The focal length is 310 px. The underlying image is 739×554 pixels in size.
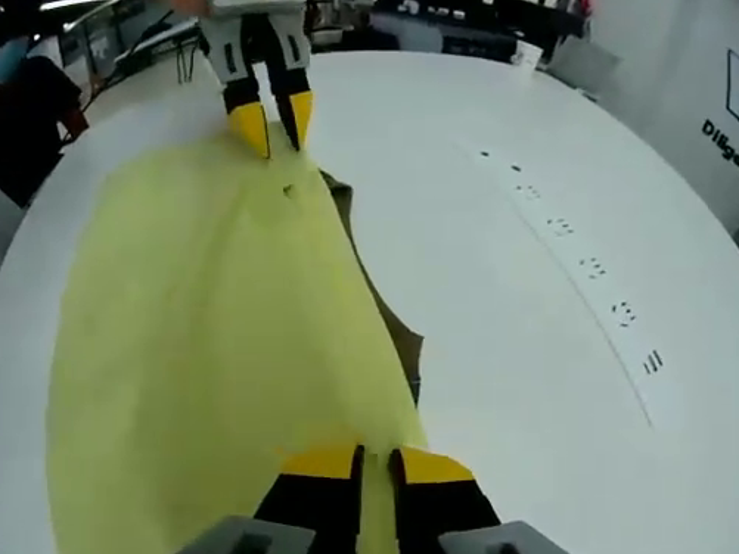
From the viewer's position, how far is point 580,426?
0.12 metres

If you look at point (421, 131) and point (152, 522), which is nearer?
point (152, 522)

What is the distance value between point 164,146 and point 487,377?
1.226ft

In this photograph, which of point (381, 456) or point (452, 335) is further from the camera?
point (452, 335)

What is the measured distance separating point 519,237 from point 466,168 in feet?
0.27

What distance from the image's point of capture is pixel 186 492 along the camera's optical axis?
9.0 centimetres

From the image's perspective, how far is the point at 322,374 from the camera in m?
0.13

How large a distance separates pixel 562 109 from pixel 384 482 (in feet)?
2.03

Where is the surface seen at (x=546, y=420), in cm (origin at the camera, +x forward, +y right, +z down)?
(12.3, 8.7, 6.8)

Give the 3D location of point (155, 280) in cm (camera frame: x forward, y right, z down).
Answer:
(15.7, -12.9, -0.1)

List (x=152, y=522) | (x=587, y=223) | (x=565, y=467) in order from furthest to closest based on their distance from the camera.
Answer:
(x=587, y=223) → (x=565, y=467) → (x=152, y=522)

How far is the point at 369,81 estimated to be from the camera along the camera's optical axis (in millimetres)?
384

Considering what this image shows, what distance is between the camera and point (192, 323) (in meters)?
0.14

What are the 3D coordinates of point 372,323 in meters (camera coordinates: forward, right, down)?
(0.147, 0.001, 0.022)

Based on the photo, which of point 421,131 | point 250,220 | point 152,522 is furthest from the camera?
point 421,131

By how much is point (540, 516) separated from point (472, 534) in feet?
0.29

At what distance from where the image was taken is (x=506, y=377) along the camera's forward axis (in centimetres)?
13.7

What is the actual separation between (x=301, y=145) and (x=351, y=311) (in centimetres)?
15.8

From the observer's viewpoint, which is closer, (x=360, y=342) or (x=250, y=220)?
(x=360, y=342)

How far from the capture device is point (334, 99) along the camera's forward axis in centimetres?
33.3

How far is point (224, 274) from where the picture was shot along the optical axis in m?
0.16

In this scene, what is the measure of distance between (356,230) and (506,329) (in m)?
0.10

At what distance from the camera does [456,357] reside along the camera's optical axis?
0.470 feet
